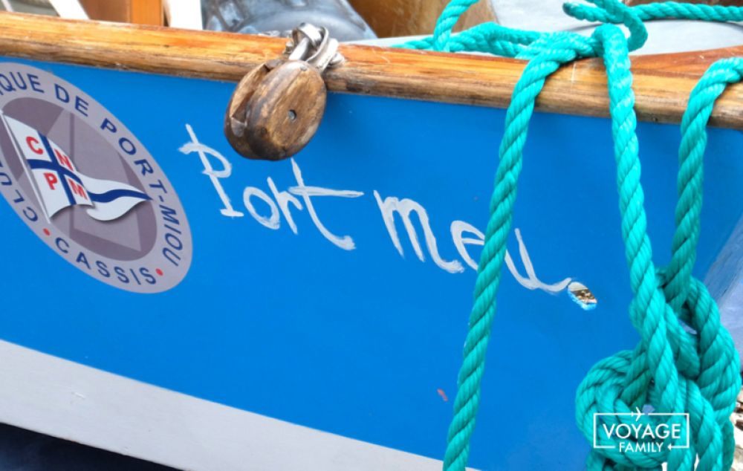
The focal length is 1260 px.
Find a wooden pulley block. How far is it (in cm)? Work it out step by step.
Location: (282, 98)
Endpoints: (244, 156), (327, 31)
Apparent span = √((327 − 244)² + (156 − 31)²) = 150 px
Real span ≈ 13.0 cm
Distance from the camera = focal length × real span / apparent span = 1260 × 13.0 / 150 = 109.2 cm
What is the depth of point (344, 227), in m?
1.237
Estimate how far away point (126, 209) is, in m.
1.312
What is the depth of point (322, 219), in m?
1.241
